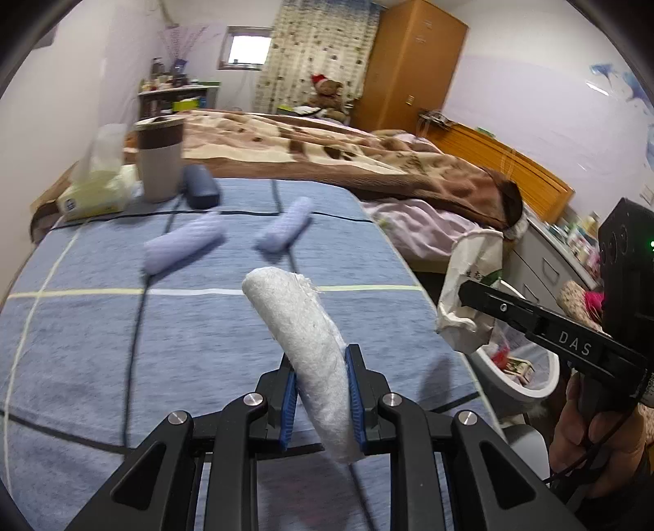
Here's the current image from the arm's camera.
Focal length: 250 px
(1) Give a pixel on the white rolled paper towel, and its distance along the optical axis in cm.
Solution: (303, 331), 10.1 cm
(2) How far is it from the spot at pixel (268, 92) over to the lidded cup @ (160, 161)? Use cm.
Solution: Around 239.4 cm.
